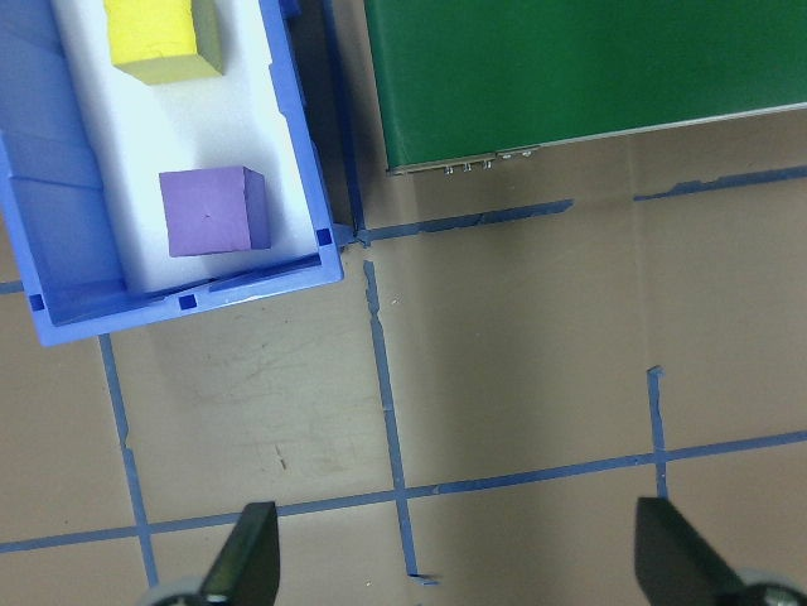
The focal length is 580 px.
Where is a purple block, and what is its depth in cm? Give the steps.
Location: (212, 210)
Edge pixels: (166, 215), (266, 206)
Apparent span = sqrt((266 - 166)**2 + (215 - 206)**2) = 100 px
True span ~ 7.4 cm
Depth = focal length * true span / apparent span = 580 * 7.4 / 100 = 42.9 cm
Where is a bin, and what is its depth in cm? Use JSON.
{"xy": [51, 241], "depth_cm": 39.4}
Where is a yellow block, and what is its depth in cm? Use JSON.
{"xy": [158, 35], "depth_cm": 40.0}
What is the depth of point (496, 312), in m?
0.517
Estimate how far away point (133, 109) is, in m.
0.463
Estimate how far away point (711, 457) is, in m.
0.533
